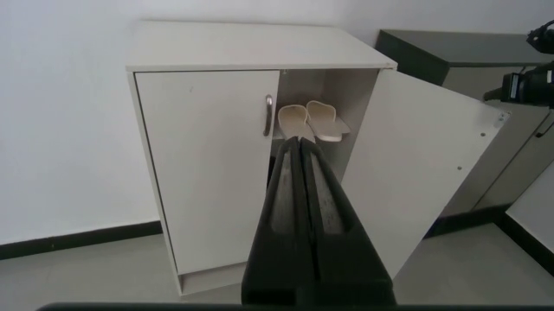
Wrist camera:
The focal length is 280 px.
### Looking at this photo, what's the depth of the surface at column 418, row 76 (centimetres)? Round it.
approx. 70 centimetres

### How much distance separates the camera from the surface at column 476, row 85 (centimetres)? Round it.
approx. 68 centimetres

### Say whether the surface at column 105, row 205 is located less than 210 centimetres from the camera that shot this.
yes

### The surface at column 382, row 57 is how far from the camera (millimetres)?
approx. 580 millimetres

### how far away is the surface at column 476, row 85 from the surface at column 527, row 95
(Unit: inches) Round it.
approx. 12 inches

